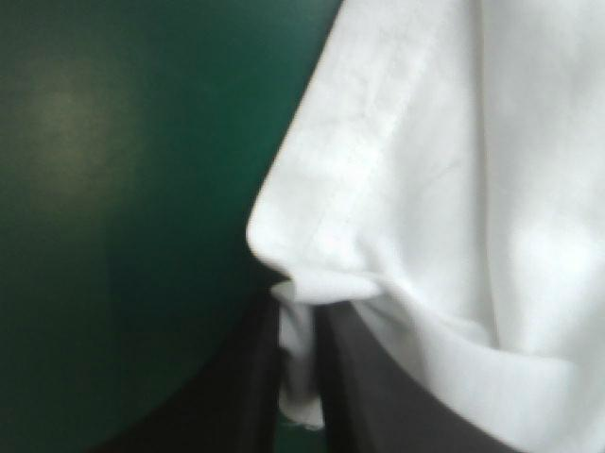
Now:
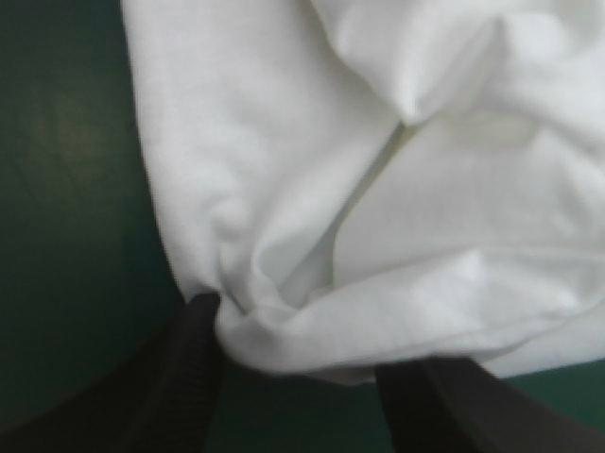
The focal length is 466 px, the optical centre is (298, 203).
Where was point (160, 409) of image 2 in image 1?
on the gripper
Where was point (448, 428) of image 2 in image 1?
on the gripper
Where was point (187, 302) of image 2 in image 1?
on the gripper
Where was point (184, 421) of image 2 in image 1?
on the gripper
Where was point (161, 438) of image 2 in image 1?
on the gripper
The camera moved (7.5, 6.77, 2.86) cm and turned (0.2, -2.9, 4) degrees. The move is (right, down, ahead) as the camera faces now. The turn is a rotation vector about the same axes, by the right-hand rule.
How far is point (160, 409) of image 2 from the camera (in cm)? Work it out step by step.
In image 1: it moves with the camera, so can't triangulate
Depth by eye: about 7.1 cm
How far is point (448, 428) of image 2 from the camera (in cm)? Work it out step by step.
In image 1: it moves with the camera, so can't triangulate
Depth by eye: about 7.0 cm
